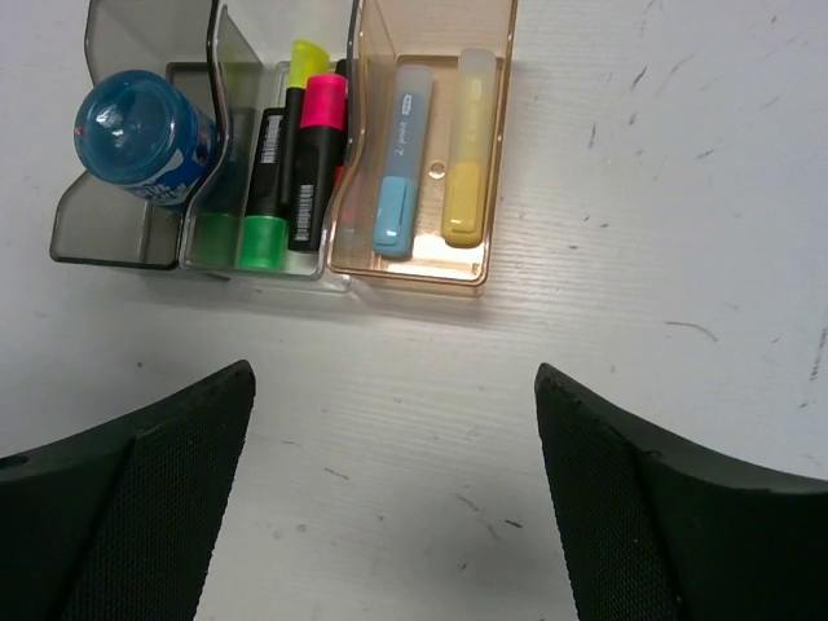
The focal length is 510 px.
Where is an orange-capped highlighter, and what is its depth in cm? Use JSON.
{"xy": [472, 126], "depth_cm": 31.1}
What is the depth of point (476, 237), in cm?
30.0
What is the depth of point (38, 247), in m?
0.36
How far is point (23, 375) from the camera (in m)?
0.35
